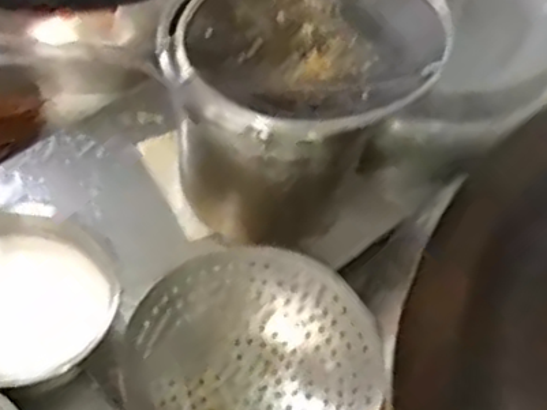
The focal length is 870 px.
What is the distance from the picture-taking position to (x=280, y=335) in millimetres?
839

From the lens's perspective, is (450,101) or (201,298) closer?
(201,298)

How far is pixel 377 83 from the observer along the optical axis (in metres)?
0.79

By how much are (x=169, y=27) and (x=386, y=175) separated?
342mm

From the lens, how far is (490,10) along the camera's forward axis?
3.240 ft

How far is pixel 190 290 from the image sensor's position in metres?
0.83

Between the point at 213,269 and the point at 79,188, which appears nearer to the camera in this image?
the point at 213,269

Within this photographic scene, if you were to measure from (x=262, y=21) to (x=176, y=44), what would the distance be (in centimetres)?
9.4

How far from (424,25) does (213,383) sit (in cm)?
38.3

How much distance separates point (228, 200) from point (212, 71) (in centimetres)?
14.1

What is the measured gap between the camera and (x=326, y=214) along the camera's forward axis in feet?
2.98

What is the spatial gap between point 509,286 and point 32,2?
2.197 feet

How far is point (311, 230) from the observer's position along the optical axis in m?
0.91

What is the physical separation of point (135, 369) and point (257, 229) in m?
0.21

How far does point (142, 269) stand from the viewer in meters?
0.91

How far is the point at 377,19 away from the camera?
821 mm

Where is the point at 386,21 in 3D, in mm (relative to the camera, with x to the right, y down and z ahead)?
(103, -169, 814)

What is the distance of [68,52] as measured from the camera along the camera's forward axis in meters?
1.04

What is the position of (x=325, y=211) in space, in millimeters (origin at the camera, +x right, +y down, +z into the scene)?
(53, 7, 906)

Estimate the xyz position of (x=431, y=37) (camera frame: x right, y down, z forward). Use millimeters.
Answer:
(139, -148, 784)

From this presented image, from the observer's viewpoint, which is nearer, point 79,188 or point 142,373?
point 142,373
